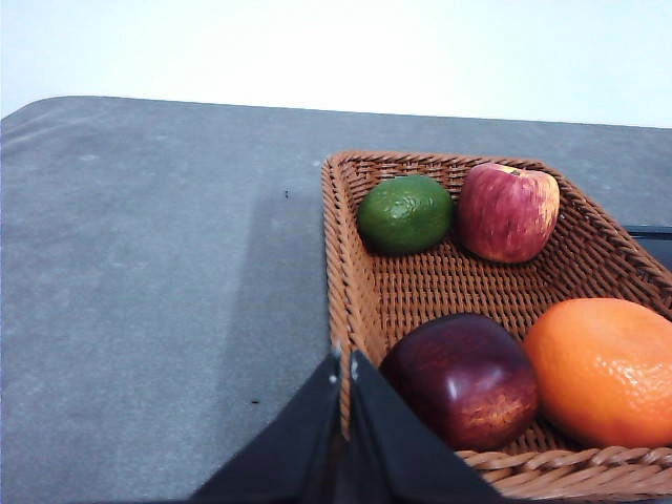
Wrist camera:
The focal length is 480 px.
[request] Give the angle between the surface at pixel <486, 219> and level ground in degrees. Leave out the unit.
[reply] 81
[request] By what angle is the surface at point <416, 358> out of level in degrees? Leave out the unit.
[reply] 44
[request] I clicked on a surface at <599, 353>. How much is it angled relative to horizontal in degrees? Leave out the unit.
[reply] 24
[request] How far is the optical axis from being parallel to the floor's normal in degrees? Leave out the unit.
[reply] 57
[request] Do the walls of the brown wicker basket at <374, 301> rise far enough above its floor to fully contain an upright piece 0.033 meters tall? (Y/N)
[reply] Y
